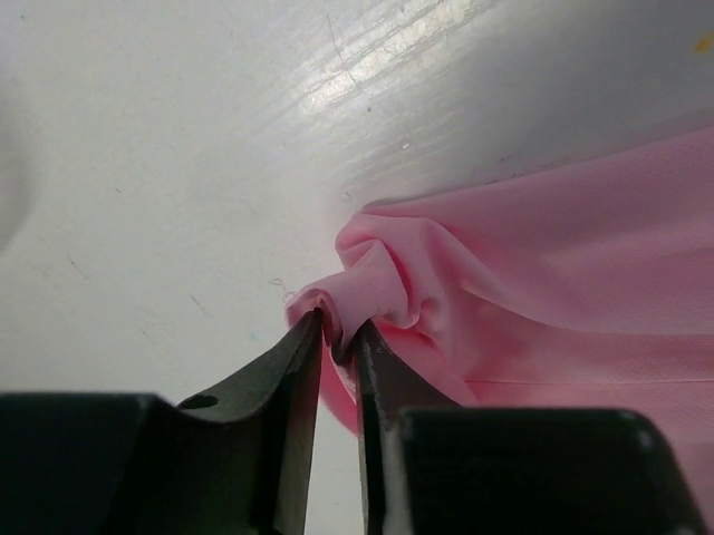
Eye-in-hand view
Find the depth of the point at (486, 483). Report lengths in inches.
1.2 in
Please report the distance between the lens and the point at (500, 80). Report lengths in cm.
12.1 cm
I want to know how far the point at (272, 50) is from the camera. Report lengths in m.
0.139 m
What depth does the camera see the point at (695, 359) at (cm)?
14.0 cm
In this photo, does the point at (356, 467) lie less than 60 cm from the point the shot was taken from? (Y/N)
Y
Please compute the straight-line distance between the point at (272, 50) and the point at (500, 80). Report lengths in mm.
72 mm
